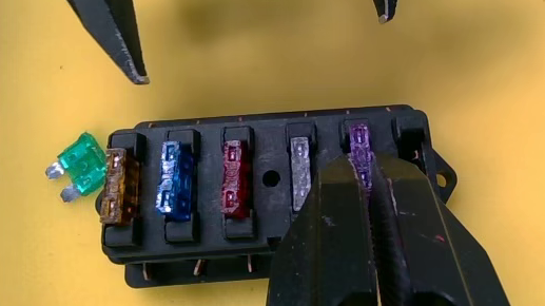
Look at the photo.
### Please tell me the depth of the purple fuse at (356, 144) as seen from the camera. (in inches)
Its depth is about 4 in.

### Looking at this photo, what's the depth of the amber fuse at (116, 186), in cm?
10 cm.

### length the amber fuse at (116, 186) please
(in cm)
My estimate is 2 cm.

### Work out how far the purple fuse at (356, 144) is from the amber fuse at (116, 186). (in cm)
Roughly 6 cm in a straight line.

